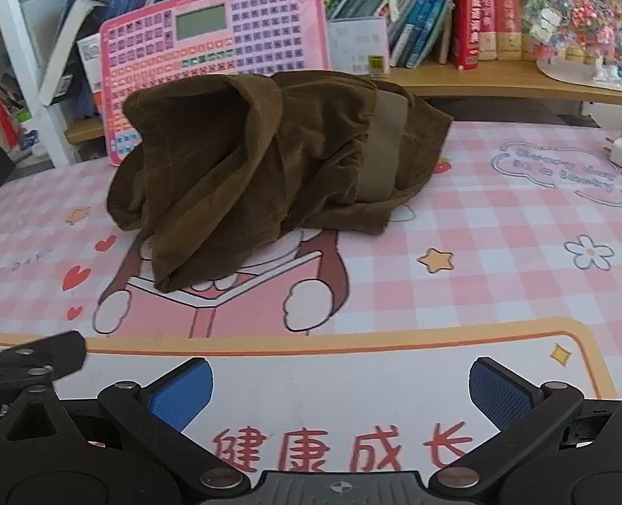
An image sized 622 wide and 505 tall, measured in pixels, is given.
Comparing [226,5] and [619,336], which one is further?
[226,5]

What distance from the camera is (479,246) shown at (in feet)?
0.928

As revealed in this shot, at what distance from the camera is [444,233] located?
11.78 inches

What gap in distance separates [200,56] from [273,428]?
0.440 metres

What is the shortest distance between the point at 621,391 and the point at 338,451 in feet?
0.551

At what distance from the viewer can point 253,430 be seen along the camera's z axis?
0.203 meters

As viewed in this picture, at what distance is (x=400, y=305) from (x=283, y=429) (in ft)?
0.356

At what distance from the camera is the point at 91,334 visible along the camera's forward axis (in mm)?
277

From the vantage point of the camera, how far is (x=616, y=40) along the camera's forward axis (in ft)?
1.189

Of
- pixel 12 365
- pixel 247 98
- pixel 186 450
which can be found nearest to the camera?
pixel 186 450

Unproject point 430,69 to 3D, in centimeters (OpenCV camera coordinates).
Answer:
(15.9, -25.0, 49.1)

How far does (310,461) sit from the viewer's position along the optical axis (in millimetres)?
186

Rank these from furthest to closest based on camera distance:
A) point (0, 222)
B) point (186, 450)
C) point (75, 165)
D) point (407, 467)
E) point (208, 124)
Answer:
point (75, 165) → point (0, 222) → point (208, 124) → point (407, 467) → point (186, 450)

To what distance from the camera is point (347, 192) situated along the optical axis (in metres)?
0.303

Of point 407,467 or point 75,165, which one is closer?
point 407,467

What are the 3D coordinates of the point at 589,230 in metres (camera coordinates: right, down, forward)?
(0.228, -0.020, 0.274)

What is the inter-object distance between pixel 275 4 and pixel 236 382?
1.416ft

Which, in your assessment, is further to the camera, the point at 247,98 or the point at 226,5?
the point at 226,5

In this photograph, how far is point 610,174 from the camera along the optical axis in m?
0.330

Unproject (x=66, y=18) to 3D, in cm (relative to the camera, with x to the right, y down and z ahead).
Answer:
(-35.3, -33.4, 42.3)

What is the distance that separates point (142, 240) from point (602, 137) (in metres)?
0.534

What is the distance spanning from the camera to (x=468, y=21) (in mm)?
431

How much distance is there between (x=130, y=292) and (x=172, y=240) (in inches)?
2.57
